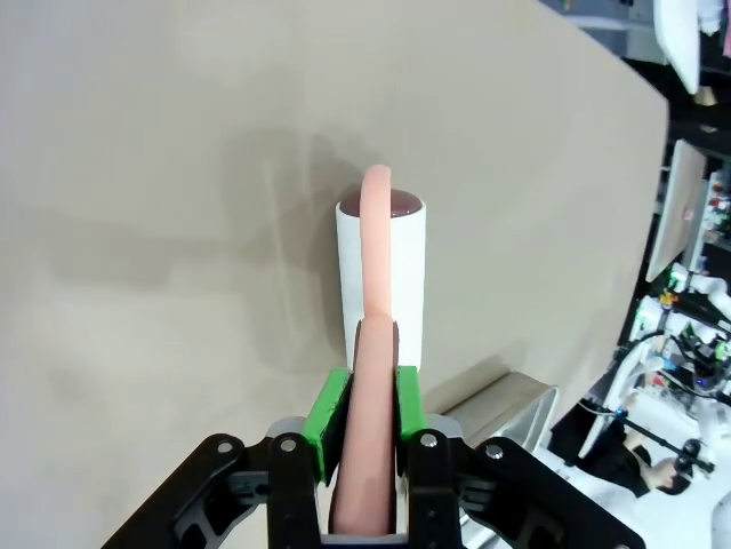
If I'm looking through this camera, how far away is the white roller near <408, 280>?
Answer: about 7.7 inches
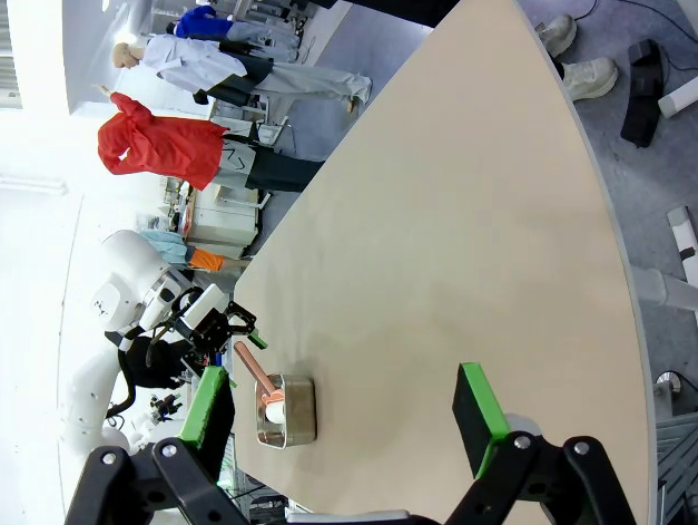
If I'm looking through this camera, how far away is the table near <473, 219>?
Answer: about 14.0 inches
